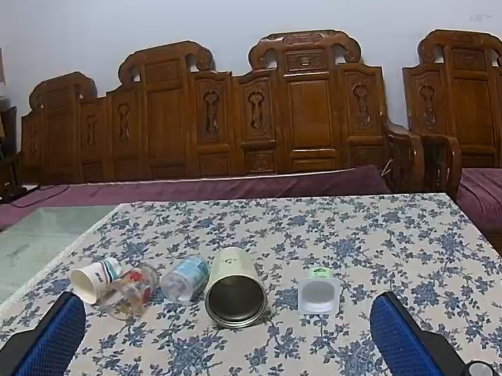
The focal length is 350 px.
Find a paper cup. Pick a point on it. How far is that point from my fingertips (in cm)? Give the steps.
Where the fingertips would meet: pixel (231, 295), depth ≈ 12.9 cm
Paper cup: pixel (91, 281), depth ≈ 58.0 cm
Ahead = object depth − fingertip depth = 58.0 − 12.9 = 45.1 cm
Right of the fingertips ≈ -24.3 cm
Down from the fingertips ≈ 11.1 cm
Total distance = √(ahead² + right² + down²) = √(45.1² + (-24.3)² + 11.1²) = 52.4 cm
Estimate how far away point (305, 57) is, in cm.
151.6
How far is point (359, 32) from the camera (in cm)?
143.3
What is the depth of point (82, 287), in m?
0.60
